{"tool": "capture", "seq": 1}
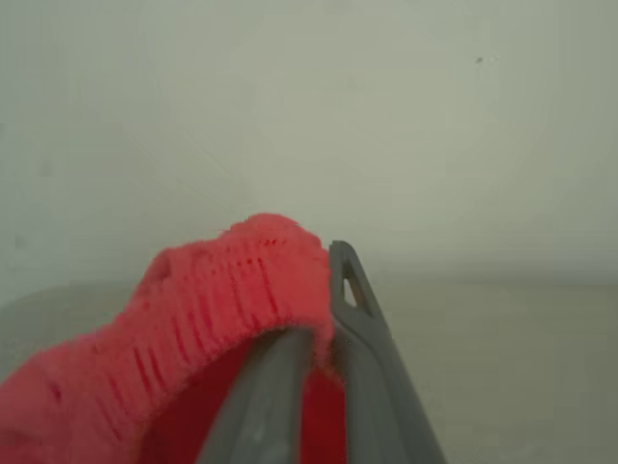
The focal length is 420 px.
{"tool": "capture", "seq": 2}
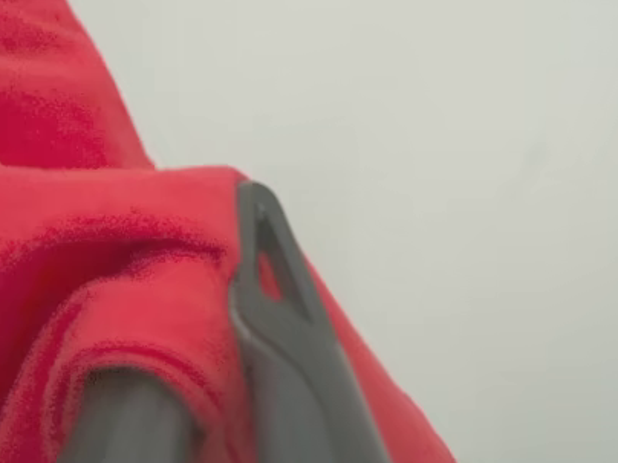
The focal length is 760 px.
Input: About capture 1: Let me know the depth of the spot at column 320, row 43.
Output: ~337mm
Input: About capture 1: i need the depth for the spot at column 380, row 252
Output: ~488mm
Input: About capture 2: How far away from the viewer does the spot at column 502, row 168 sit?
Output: ~580mm
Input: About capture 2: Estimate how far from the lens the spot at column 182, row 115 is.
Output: ~703mm
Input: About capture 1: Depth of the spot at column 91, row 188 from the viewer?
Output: ~386mm
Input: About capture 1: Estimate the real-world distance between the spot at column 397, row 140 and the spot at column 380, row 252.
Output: ~145mm
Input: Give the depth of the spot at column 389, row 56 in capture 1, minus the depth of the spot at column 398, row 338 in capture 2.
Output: -305mm
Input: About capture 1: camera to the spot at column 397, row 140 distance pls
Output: ~400mm
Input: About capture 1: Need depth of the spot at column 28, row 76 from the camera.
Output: ~323mm
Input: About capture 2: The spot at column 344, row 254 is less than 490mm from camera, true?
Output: no
